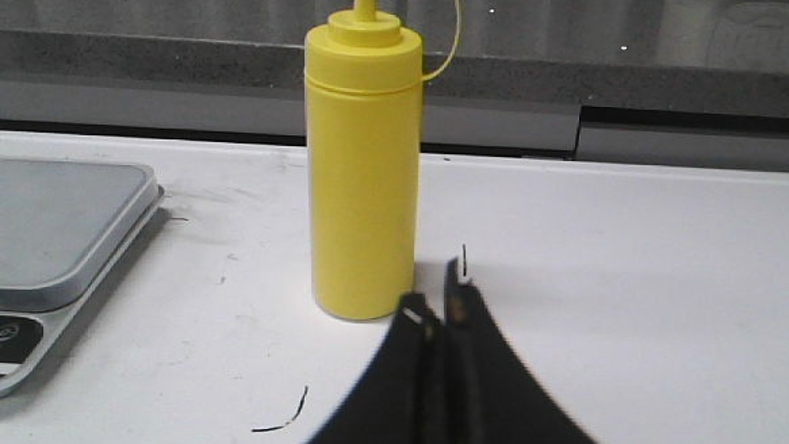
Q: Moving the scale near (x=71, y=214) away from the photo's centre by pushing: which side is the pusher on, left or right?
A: Right.
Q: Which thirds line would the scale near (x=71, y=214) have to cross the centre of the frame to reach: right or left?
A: Right.
